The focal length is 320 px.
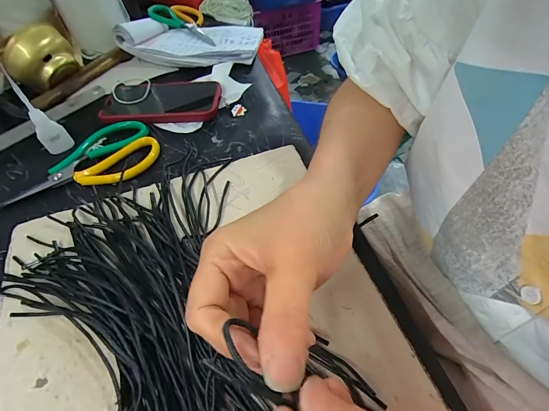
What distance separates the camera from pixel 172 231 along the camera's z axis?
0.292 meters

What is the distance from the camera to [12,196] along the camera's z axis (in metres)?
0.379

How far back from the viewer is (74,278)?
0.874 feet

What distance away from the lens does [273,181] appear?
1.101 ft

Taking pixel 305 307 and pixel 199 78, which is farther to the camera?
pixel 199 78

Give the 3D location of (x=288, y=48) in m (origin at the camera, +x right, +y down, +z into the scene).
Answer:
(0.097, -1.118, 2.266)

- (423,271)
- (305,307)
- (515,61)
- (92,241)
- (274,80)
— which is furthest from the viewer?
(274,80)

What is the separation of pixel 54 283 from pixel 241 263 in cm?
19.9

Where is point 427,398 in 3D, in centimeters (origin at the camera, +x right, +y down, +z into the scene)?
(10.0, 12.6, 20.9)

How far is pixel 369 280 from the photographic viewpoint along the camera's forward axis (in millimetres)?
258

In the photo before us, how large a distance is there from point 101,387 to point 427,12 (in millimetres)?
364

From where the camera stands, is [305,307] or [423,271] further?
[423,271]

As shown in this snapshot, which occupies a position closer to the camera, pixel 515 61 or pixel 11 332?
pixel 515 61

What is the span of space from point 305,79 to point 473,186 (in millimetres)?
1912

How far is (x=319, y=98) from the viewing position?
186.1 cm

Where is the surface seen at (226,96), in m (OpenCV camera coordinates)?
(-0.069, -0.159, 0.464)

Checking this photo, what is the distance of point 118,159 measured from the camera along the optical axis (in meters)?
0.397

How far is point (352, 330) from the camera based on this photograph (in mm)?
237

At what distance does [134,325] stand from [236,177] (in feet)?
0.556

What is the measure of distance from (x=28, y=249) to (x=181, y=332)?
0.177 meters

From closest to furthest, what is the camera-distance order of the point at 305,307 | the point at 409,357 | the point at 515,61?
the point at 305,307
the point at 515,61
the point at 409,357

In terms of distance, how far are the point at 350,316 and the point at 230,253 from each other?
0.413 ft

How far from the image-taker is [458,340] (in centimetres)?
31.5
